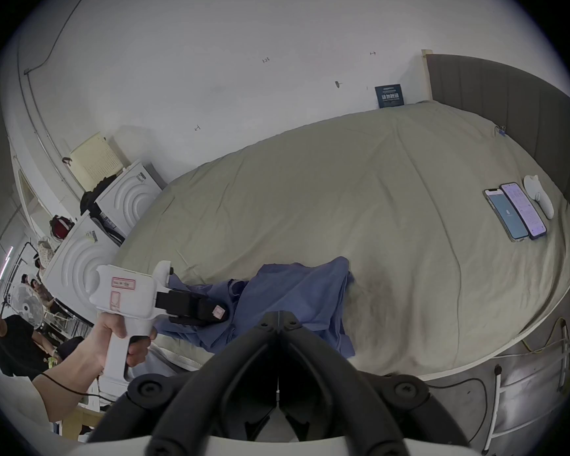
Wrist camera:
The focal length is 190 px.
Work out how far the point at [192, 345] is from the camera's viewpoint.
30.4 centimeters.
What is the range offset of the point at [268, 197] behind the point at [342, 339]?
33.0 centimeters.
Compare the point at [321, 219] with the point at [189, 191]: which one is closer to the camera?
The point at [321, 219].
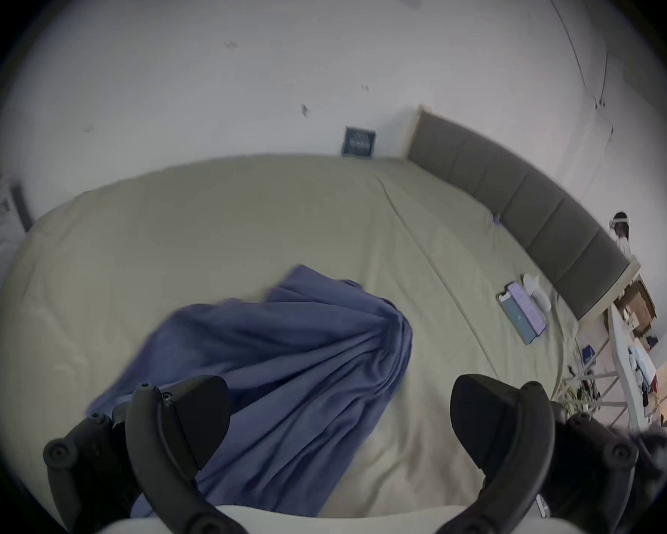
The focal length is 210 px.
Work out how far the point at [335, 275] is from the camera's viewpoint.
38.0 centimeters.
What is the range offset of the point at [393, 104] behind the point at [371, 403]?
63.4 centimeters.
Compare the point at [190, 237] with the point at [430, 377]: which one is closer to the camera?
The point at [430, 377].
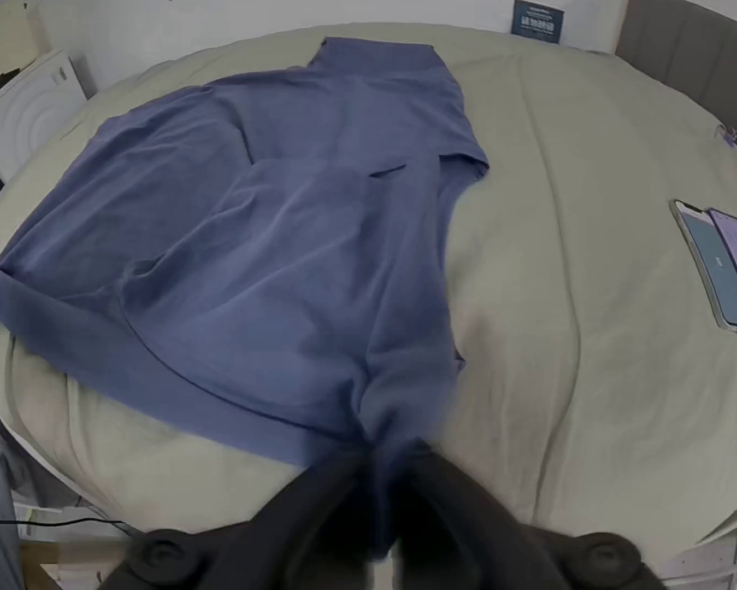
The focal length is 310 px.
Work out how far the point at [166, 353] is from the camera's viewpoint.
15.7 centimeters.
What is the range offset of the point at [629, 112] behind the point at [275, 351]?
14.4 centimeters.
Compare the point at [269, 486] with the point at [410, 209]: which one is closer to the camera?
The point at [269, 486].
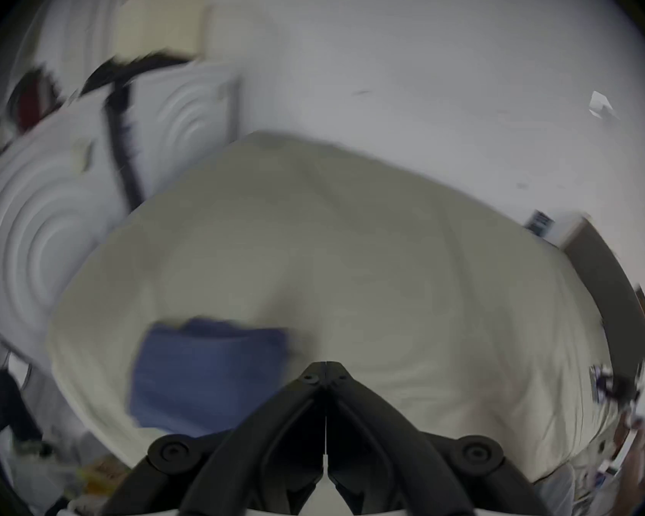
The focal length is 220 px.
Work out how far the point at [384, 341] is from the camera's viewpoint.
32.2 centimeters.
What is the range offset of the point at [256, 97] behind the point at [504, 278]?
33.6 centimeters.
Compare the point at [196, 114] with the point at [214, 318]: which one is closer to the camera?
The point at [214, 318].
